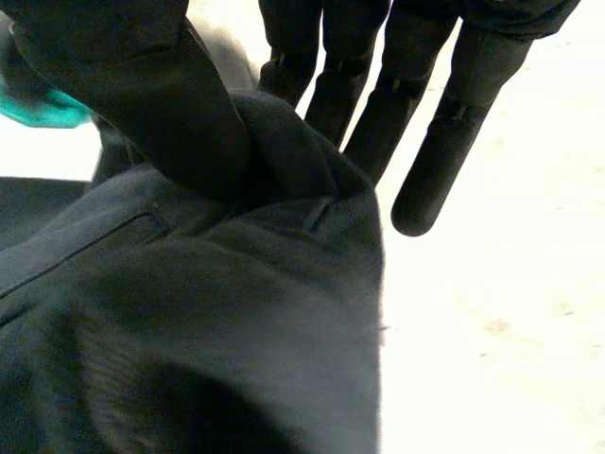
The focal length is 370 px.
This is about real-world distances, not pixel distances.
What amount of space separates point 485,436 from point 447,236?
345 mm

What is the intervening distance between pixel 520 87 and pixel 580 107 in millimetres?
91

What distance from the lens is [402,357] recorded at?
677 mm

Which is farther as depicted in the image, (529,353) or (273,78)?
(529,353)

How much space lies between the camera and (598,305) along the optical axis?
0.565 meters

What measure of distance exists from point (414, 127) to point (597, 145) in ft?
0.899

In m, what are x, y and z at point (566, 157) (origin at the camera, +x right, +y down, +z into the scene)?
(0.418, -0.104, 0.577)

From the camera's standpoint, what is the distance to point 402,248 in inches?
26.51

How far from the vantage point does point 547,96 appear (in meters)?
0.585

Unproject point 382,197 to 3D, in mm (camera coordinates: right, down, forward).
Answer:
(152, -49, 684)

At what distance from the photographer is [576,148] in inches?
22.52

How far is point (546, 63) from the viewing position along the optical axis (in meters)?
0.583

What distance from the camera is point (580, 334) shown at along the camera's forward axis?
1.885ft

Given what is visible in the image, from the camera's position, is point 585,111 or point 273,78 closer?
point 273,78

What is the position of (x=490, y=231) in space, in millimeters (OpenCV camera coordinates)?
(319, 12, 619)

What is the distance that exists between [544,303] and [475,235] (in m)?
0.147

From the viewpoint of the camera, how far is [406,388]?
0.619 metres

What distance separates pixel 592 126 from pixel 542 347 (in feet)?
1.163

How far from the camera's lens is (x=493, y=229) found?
61.7 cm

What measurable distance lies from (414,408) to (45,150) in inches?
26.15
